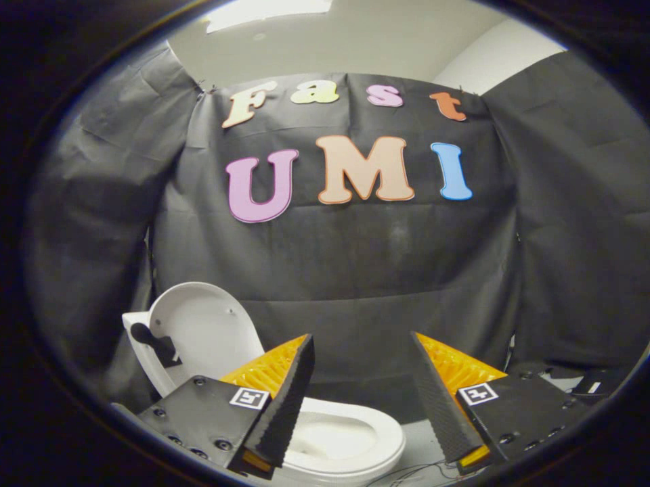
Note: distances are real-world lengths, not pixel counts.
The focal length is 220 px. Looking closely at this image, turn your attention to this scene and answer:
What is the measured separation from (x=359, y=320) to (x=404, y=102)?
1.104 metres

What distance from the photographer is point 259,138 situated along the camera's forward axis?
0.811 metres

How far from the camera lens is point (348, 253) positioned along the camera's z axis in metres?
0.716

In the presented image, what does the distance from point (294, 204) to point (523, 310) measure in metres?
1.055

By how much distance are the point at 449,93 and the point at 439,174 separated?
29.00 inches

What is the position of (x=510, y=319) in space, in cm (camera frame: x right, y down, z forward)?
(73.7, 35.6, 61.1)

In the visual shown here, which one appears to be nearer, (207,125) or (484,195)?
(484,195)

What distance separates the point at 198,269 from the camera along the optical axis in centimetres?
77.0

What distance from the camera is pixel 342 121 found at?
77.8cm

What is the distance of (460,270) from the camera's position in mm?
695

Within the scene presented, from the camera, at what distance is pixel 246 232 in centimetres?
77.8

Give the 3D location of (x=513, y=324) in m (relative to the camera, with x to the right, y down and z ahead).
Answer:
(0.758, 0.385, 0.606)

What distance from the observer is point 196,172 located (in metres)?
0.845

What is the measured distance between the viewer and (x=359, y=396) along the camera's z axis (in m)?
0.616

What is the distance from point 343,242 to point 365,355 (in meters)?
0.447

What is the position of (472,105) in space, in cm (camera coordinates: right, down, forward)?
(80.0, -96.7, 82.9)

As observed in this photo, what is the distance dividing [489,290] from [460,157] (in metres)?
0.655

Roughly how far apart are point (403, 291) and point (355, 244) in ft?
0.806

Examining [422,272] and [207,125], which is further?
[207,125]

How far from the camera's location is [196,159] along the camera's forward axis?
85.3cm

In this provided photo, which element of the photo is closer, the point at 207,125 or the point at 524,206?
the point at 524,206
